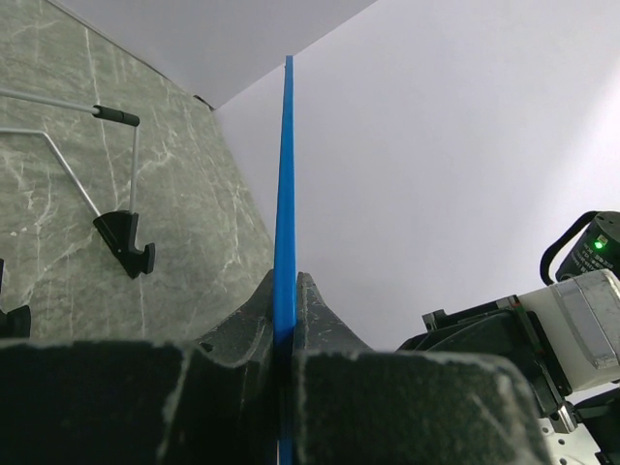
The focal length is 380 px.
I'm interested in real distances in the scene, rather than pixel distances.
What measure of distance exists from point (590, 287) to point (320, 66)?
765 mm

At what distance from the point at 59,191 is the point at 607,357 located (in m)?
0.433

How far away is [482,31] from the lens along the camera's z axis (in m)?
0.736

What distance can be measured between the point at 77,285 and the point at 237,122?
63.7 cm

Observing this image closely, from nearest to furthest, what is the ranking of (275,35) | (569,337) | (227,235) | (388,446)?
(388,446), (569,337), (227,235), (275,35)

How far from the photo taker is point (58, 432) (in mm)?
31

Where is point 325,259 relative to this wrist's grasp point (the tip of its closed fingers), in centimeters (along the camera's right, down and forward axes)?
(4.3, 3.4, 66.2)

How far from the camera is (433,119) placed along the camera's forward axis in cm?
75.8

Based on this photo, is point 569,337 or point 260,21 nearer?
point 569,337

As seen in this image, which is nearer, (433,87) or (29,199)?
(29,199)

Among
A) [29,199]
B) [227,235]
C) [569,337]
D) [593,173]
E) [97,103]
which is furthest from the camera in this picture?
[593,173]

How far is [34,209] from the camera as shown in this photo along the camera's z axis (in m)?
0.325

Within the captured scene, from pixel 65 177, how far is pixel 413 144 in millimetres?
614

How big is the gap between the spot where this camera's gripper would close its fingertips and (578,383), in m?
0.169

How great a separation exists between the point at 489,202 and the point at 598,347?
1.954 feet

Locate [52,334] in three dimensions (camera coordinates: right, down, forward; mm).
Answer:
(-195, 76, 286)

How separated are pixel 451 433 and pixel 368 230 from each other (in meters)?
0.766

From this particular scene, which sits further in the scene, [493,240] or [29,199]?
[493,240]

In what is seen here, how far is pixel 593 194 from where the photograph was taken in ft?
2.212

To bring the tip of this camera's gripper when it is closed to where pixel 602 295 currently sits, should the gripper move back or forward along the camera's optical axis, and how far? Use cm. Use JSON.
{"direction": "forward", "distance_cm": 3.0}

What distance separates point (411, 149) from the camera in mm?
769

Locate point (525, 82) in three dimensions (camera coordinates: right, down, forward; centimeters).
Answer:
(41.1, -28.9, 71.1)

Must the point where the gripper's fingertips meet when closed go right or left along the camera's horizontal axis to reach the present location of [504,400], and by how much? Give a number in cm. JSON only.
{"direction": "right", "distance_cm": 2.3}

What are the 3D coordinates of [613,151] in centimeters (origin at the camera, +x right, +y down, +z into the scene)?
(54.3, -14.9, 66.8)

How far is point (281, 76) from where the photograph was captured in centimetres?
85.5

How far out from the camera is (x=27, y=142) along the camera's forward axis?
1.156 ft

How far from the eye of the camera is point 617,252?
0.767ft
